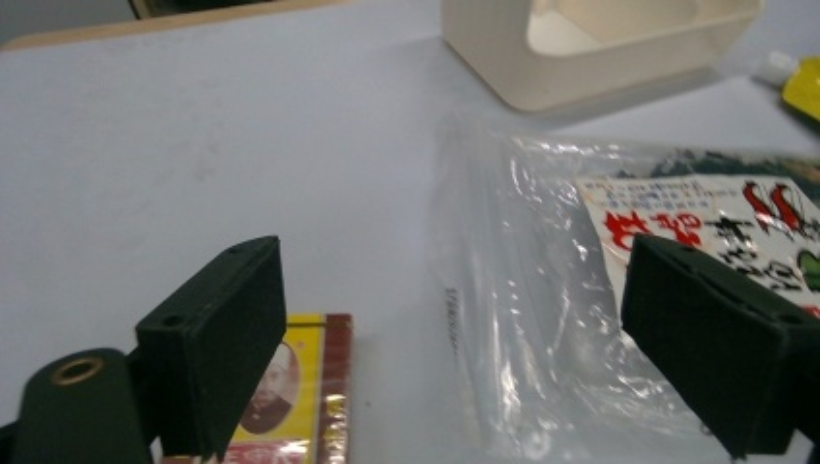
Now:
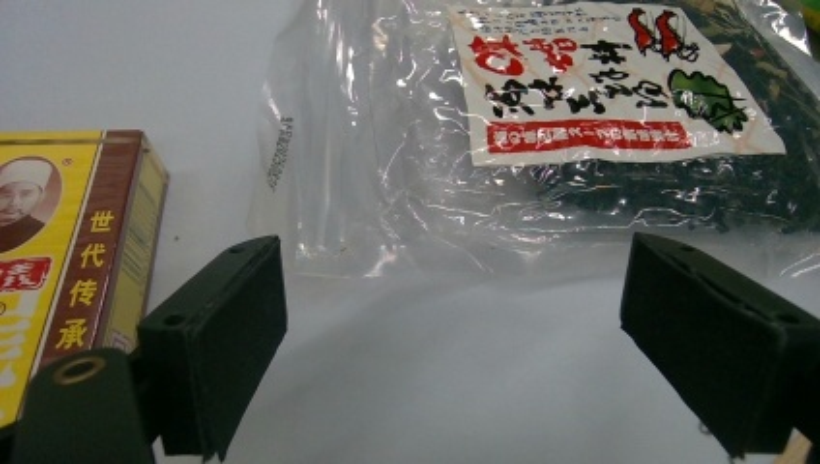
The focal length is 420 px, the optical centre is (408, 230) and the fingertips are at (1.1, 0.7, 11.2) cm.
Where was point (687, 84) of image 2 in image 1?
[816, 266]
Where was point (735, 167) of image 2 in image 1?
out of view
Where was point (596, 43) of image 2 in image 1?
[719, 220]
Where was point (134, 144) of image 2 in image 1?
[346, 326]
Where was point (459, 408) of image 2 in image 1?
out of view
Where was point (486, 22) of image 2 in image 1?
[612, 196]
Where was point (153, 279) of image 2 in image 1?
[354, 445]
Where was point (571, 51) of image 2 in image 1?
[696, 228]
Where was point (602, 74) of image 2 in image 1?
[731, 254]
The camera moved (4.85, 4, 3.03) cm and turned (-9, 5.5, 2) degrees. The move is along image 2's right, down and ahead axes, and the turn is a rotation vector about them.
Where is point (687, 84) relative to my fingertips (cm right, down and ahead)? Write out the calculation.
Match in image 1: (816, 266)
Lens distortion: small
Corrected for the turn = (816, 266) rotated by (9, -5.5, -2) degrees = (744, 187)
Disparity in y = 187 − 84 = 103 px
Pixels from centre = 187 − 230 = -43 px
Depth = (focal length × move down − pixels from centre × move ahead) ÷ disparity = (420 × 4 − (-43) × 3.03) ÷ 103 = (1680 − (-130.29)) ÷ 103 = 1810.29 ÷ 103 = 17.6 cm
Right of the camera = (x − centre x) × depth ÷ focal length = (687 − 408) × 17.6 ÷ 420 = 11.7 cm
Down from the camera = (y − centre y) × depth ÷ focal length = (84 − 230) × 17.6 ÷ 420 = -6.1 cm
Offset = (right, down, depth) − fingertips = (11.7, -6.1, 17.6) − (1.1, 0.7, 11.2) = (10.6, -6.8, 6.4) cm
Would the fingertips close on that exact spot? no
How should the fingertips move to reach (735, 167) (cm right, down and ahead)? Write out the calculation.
Match in image 1: out of view, so can't triangulate
Depth ≈ 15.7 cm
Right of the camera ≈ 12.4 cm
Down from the camera ≈ -2.4 cm
Offset = (right, down, depth) − fingertips = (12.4, -2.4, 15.7) − (1.1, 0.7, 11.2) = (11.3, -3.1, 4.5) cm
Would the fingertips close on that exact spot? no
